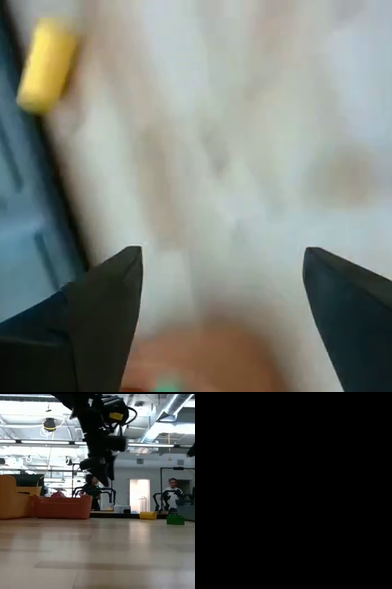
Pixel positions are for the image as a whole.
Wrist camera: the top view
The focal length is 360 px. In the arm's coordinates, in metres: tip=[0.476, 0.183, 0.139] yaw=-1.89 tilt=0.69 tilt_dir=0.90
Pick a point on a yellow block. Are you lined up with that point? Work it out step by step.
Yellow block: pixel (46, 66)
Where the gripper would land if lowered straight down: (339, 214)
Error right in the picture ≈ -0.203 m
Error up in the picture ≈ 0.100 m
Picture right, in the arm's axes = (cos(yaw), sin(yaw)) = (cos(-1.89), sin(-1.89)) = (-0.314, -0.949)
Picture up, in the arm's axes = (-sin(yaw), cos(yaw)) = (0.949, -0.314)
Move = error right × picture right + error up × picture up = -0.203 × (-0.314, -0.949) + 0.100 × (0.949, -0.314) = (0.159, 0.161) m
Target = tip + move = (0.476, 0.183) + (0.159, 0.161) = (0.635, 0.344) m
Length of the move = √(0.159² + 0.161²) = 0.226 m
Lined up (within 0.02 m)? 0.226 ≥ 0.02, so no
